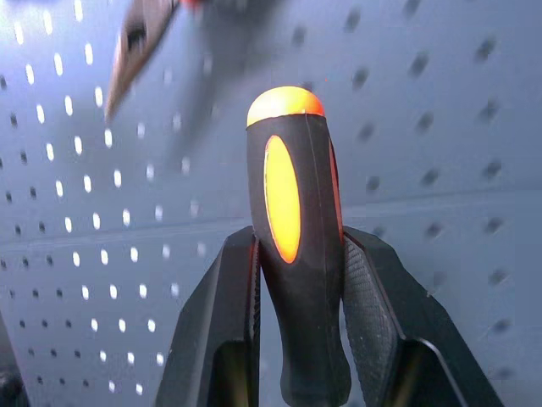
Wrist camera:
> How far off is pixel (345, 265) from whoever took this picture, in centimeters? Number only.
8.6
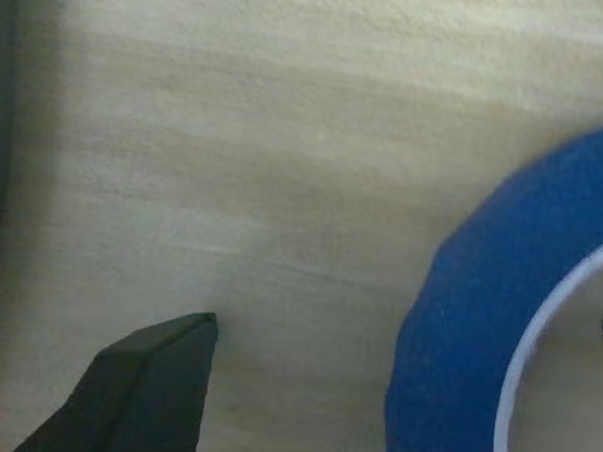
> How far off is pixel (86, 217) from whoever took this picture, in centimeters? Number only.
10.7
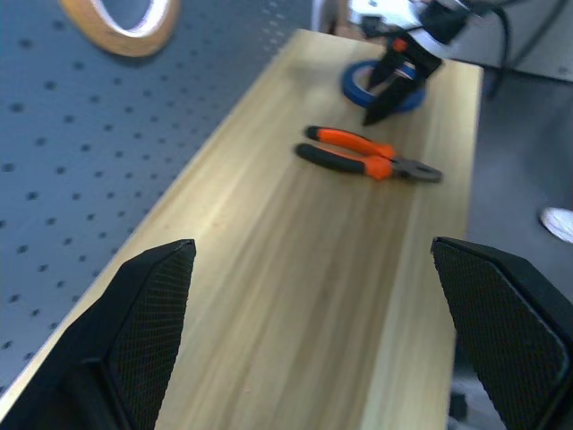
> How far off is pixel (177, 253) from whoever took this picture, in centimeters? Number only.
9.0
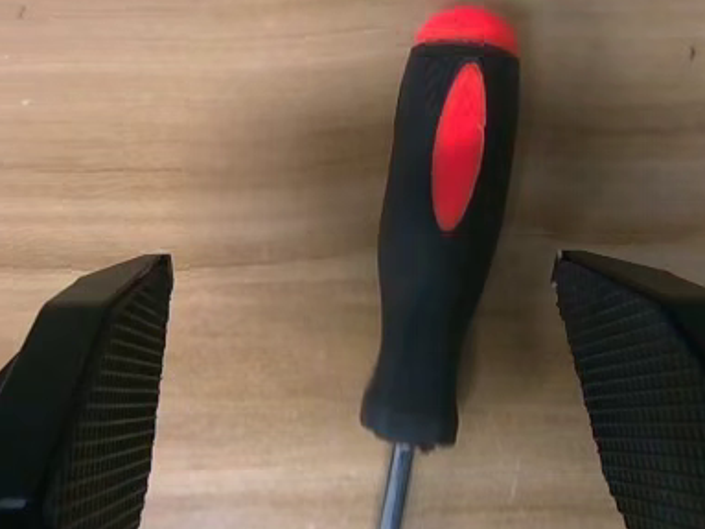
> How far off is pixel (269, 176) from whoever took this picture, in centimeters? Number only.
16.1
